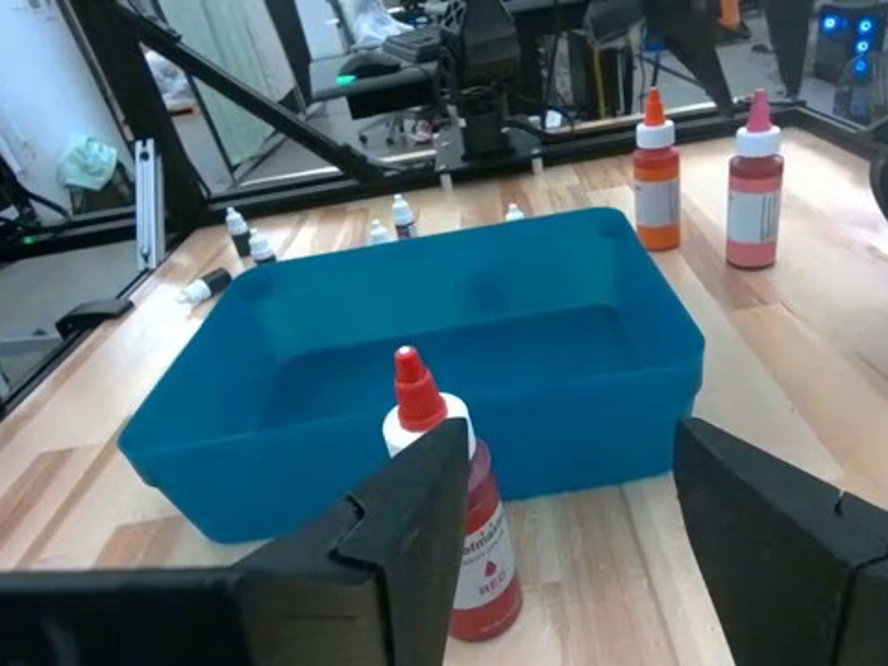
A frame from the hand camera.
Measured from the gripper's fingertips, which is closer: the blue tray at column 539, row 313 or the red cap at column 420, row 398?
the red cap

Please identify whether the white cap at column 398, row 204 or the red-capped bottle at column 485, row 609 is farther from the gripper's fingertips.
the white cap

